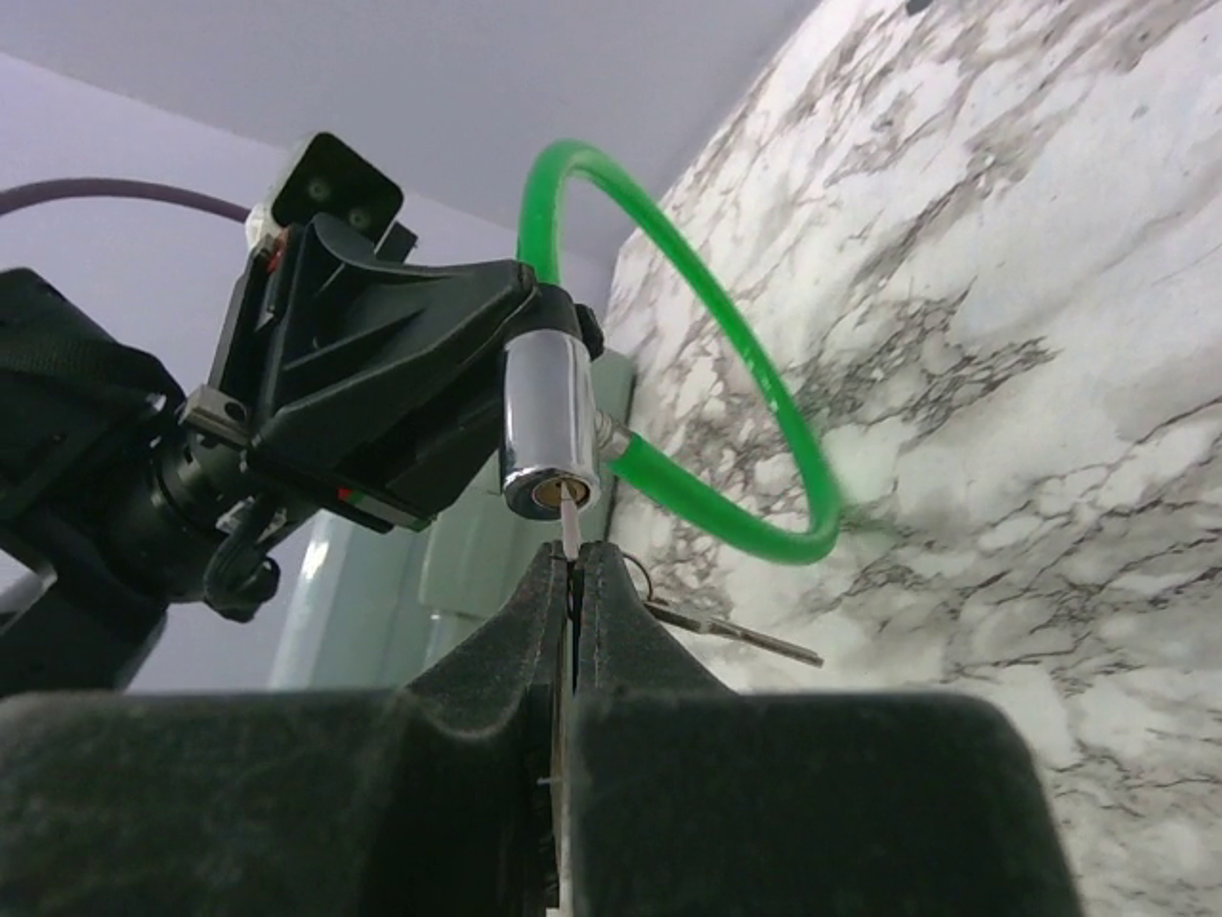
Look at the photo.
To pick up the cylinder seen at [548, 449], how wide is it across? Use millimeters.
Around 20 mm across.
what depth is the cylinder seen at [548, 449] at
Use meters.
It's 0.157 m away.
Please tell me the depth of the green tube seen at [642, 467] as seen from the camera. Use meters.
The camera is 0.205 m from the green tube seen at [642, 467].
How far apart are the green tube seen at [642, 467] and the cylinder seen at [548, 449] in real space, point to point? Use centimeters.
It comes to 5.2 cm.
